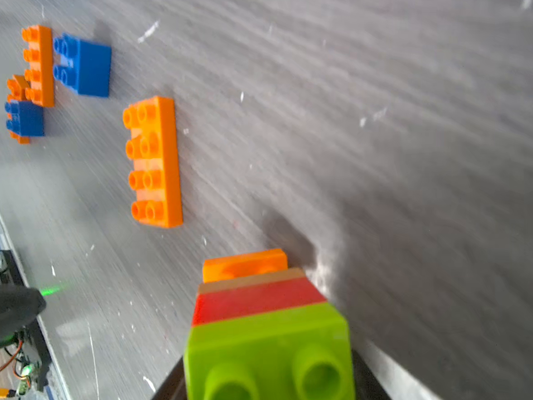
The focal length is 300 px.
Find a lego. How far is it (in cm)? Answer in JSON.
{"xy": [81, 71], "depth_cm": 19.3}
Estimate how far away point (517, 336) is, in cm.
7.7
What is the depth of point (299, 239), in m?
0.117
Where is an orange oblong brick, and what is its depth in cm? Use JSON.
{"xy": [36, 34], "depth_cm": 26.9}
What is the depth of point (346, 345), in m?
0.067
